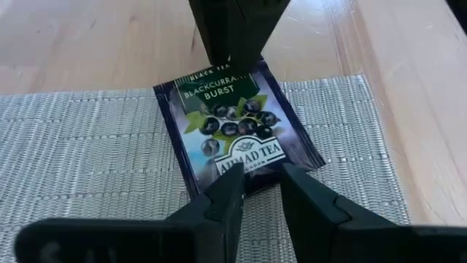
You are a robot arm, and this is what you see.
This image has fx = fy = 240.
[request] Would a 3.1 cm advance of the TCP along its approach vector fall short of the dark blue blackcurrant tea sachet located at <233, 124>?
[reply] no
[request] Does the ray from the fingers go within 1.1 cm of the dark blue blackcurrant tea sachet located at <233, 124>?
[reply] no
